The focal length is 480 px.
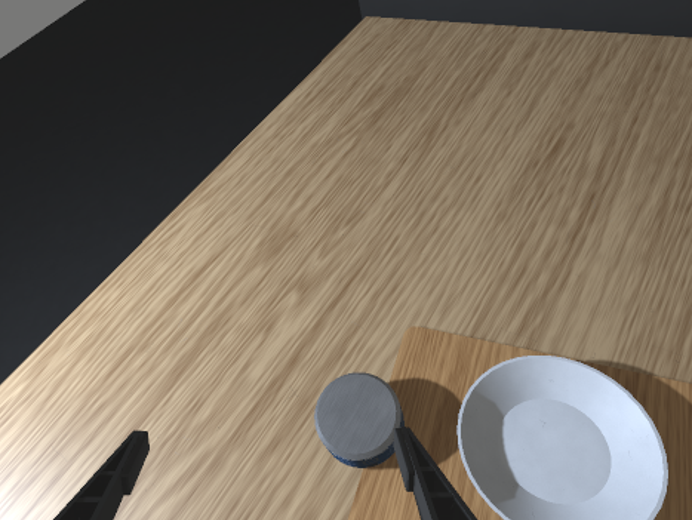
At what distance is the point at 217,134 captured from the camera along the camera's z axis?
2.247 metres

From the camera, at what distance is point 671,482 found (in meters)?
0.427

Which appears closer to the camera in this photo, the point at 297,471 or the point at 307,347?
the point at 297,471

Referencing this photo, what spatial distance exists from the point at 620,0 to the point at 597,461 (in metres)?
0.685

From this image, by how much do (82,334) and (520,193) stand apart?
2.059 ft

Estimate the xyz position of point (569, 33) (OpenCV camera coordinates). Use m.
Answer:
(0.370, -0.380, 0.830)

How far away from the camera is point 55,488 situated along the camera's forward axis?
0.528 m

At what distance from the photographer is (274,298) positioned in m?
0.625

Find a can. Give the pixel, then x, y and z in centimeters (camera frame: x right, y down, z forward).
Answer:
[359, 420], at (1.1, 15.2, 47.0)

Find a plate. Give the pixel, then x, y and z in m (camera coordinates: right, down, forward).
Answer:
(562, 452), at (0.187, 0.168, 0.451)

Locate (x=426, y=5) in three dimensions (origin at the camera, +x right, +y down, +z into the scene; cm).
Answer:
(15.2, -49.6, 93.6)

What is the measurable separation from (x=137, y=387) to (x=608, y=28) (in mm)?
890

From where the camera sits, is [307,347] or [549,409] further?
[307,347]

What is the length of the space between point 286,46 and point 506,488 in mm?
2620

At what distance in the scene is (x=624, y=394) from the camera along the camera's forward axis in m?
0.452

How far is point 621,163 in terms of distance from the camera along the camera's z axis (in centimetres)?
64.1

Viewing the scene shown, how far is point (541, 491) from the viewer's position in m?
0.436

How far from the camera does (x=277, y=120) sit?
34.10 inches
